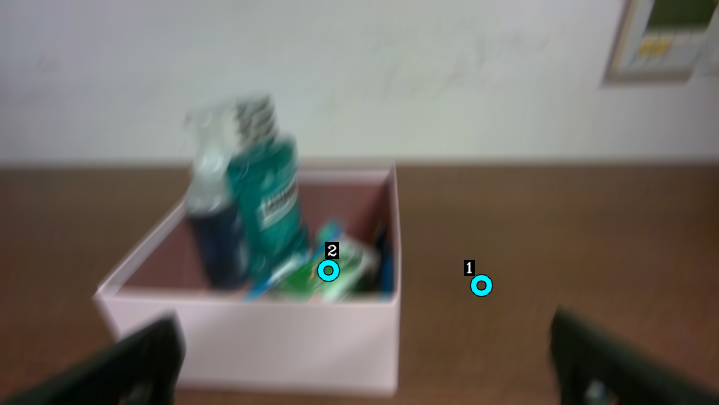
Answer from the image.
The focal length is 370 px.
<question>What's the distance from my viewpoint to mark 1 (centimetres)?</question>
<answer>Close to 35.4 cm.</answer>
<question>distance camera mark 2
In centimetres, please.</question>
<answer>Depth: 33.7 cm.</answer>
